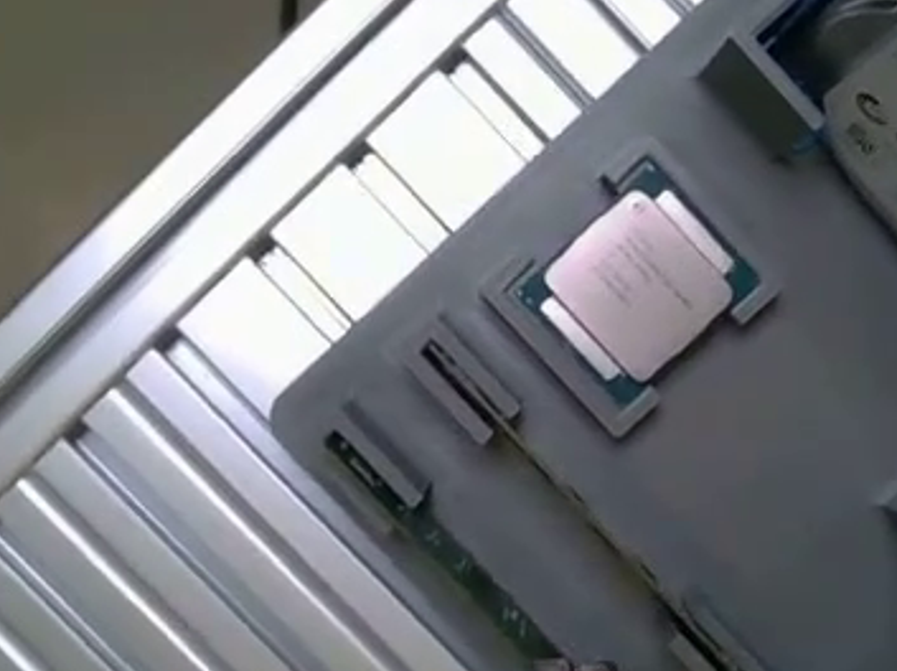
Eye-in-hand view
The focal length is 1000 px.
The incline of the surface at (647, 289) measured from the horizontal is 0 deg.
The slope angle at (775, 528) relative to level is 1 deg.
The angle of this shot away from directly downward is 2 deg.
